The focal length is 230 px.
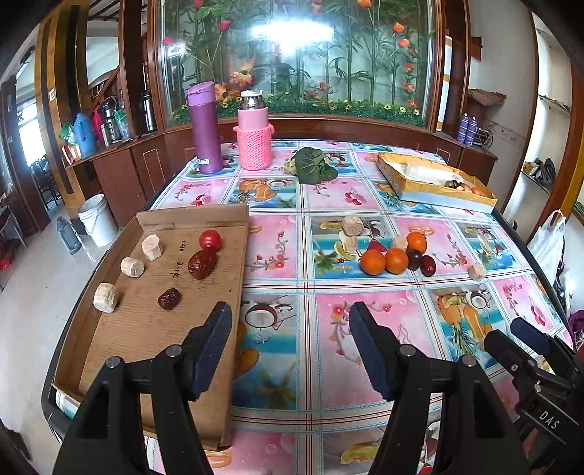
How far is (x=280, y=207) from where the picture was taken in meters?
0.376

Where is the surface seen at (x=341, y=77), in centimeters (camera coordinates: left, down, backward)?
(-30.6, -102.9, -106.6)

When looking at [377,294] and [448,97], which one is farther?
[448,97]

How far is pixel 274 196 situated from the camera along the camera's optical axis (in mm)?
406

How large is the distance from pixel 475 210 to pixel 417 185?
193mm

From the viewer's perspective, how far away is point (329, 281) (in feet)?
0.859

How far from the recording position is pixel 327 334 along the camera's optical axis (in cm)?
21.0

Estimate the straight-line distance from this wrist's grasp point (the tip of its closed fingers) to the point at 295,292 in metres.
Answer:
0.121

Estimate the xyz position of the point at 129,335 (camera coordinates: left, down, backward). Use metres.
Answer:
(0.184, 0.102, -0.190)

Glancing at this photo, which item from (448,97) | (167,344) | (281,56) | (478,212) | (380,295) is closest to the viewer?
(167,344)

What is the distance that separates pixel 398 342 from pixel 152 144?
1592 mm

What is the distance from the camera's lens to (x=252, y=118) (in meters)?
0.417

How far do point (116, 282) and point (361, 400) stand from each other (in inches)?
13.17

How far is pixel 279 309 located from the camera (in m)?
0.233

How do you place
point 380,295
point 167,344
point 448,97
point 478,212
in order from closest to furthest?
point 167,344, point 380,295, point 478,212, point 448,97

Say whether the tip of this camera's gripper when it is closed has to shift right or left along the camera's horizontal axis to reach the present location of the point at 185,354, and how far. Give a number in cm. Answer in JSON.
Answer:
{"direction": "left", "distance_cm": 4.2}

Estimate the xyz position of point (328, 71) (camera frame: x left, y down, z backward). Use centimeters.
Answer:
(-22.4, -105.2, -104.0)

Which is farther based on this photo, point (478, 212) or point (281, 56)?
point (281, 56)

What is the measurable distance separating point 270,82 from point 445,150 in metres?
1.230

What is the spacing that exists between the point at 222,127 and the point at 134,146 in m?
0.598

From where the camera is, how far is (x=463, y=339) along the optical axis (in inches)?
7.32

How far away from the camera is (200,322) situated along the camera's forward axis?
0.702 ft

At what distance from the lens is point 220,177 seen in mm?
480

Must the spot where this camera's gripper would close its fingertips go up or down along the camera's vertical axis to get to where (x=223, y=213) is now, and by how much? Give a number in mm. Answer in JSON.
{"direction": "up", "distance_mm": 82}

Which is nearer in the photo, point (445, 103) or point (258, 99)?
point (258, 99)

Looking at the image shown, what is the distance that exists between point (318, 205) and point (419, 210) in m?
0.203

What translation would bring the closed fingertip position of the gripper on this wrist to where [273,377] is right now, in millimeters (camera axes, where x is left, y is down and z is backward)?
(16, 84, -47)
